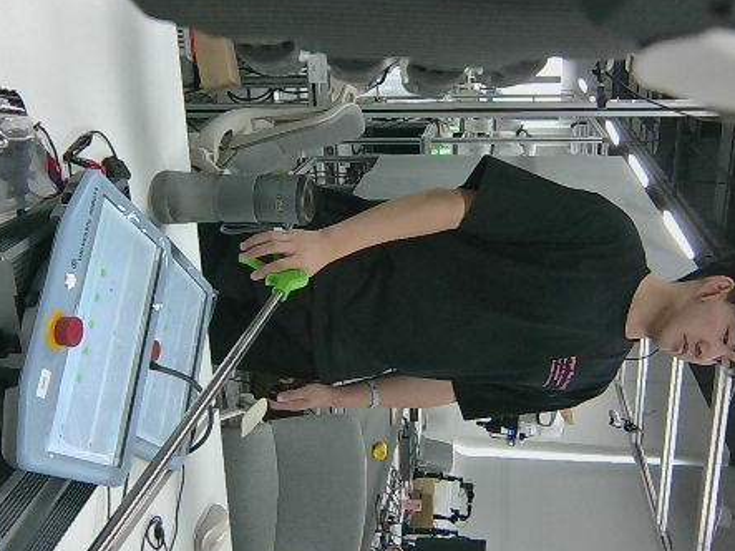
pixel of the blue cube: Blue cube not visible.
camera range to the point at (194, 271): 112 centimeters.
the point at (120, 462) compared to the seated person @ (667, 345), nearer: Not visible.
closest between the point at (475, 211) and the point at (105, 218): The point at (105, 218).
